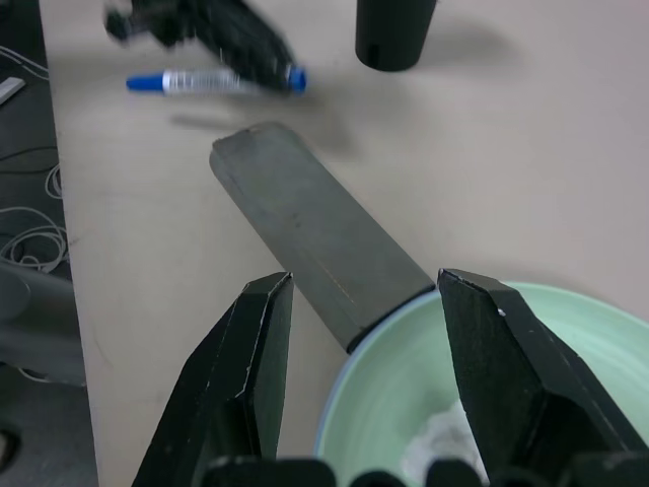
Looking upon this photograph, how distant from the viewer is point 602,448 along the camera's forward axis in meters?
0.049

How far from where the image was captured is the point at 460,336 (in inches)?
3.36

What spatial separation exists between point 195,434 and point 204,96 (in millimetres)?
238

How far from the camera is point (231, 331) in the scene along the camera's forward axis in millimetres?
65

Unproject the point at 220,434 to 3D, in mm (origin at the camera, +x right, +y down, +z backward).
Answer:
(-13, 26, -54)

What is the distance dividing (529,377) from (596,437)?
0.033 ft

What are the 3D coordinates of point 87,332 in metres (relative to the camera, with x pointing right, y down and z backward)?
(-0.096, 0.036, -0.165)

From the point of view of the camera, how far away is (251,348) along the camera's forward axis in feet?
0.202

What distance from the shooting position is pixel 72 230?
20.1 cm

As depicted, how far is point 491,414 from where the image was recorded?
0.221 feet

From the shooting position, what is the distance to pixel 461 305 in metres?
0.084

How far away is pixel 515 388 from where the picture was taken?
6.0 centimetres

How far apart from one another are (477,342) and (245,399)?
0.144ft

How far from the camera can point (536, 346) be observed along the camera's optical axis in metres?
0.060

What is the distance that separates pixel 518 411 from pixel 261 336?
41mm

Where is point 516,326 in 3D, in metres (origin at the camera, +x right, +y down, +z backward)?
(0.032, 0.013, -0.063)

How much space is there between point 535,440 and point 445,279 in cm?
4.7
